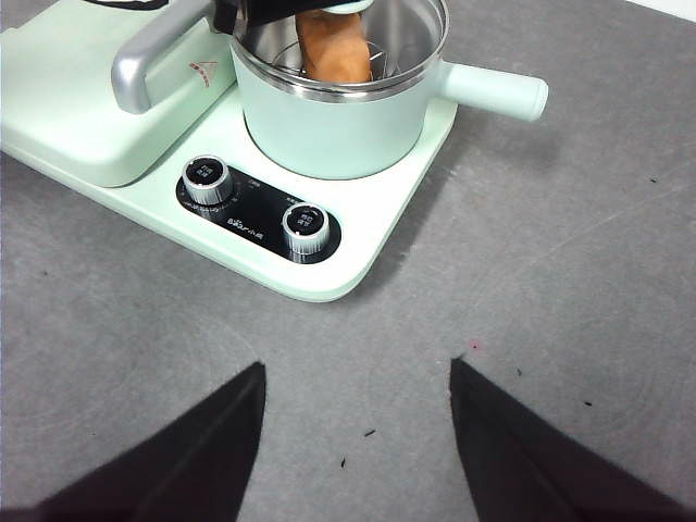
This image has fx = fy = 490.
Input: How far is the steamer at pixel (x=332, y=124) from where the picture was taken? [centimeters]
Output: 33.7
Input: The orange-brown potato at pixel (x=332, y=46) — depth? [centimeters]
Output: 35.0
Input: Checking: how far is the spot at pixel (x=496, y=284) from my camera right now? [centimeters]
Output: 41.3
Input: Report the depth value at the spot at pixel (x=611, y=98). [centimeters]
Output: 53.5
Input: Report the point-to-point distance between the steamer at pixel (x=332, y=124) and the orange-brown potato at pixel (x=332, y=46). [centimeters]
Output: 6.1
